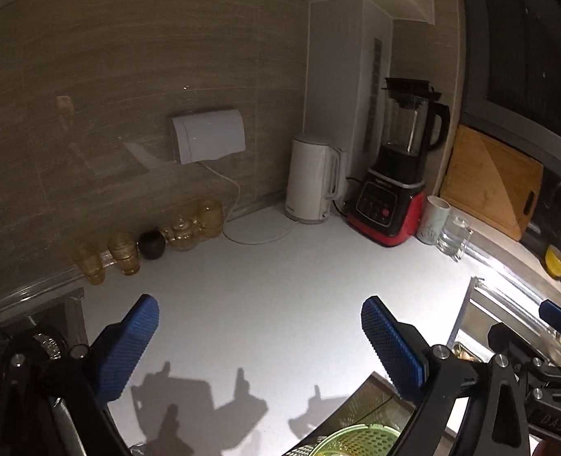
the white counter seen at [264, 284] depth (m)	0.552
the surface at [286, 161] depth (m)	0.844
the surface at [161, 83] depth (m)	0.455
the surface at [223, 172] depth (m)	0.693
